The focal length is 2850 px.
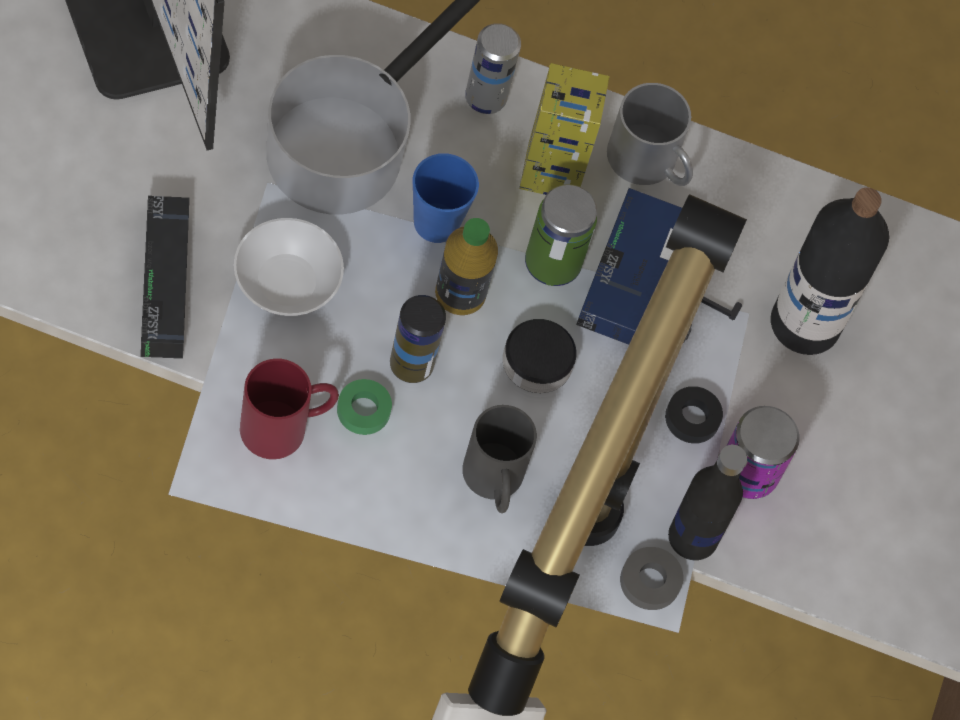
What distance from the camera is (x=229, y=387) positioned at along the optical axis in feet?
10.919

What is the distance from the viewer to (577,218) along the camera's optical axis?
3.323 m

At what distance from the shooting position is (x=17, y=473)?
3.917 m

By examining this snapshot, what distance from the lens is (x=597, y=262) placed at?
3.460m

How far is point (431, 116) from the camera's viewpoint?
11.550 ft

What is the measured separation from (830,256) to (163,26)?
840mm

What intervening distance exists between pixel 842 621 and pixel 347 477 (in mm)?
597

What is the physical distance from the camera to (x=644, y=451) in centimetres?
335.8

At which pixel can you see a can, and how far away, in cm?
(539, 356), 335.6 cm

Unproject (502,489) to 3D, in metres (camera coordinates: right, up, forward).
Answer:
(0.025, -0.147, 3.222)

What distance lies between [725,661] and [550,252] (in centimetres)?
82.2

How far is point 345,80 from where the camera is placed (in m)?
3.475

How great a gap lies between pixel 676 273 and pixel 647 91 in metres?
0.663

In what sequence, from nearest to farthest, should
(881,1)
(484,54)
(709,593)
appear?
(484,54) → (709,593) → (881,1)

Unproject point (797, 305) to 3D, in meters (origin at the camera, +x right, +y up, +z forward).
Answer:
(0.374, 0.064, 3.357)

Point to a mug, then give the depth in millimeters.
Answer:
[499,453], 3329 millimeters

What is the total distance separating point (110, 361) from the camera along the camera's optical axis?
4007mm

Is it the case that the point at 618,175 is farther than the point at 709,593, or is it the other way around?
the point at 709,593

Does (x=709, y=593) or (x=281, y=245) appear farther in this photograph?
(x=709, y=593)
